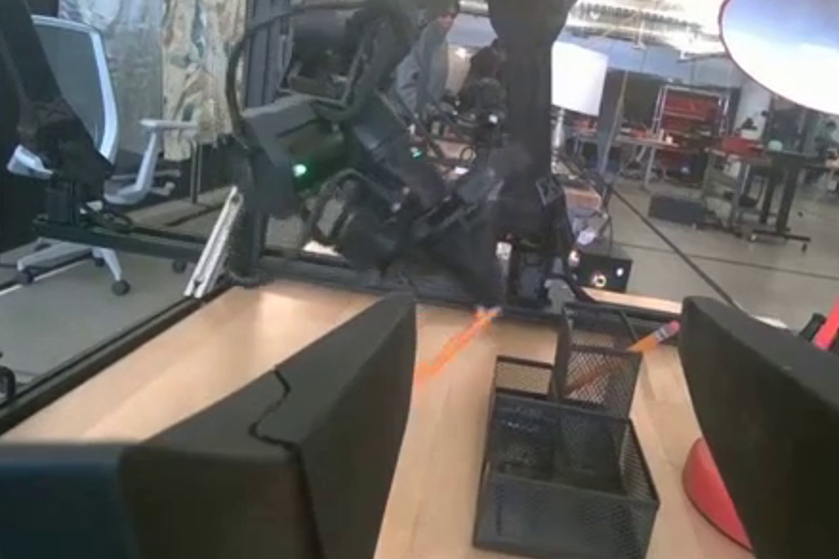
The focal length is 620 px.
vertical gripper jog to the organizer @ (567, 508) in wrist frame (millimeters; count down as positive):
+239
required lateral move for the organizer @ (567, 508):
right
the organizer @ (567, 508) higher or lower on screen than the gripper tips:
lower
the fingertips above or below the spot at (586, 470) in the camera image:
above
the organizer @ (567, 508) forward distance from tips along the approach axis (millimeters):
199
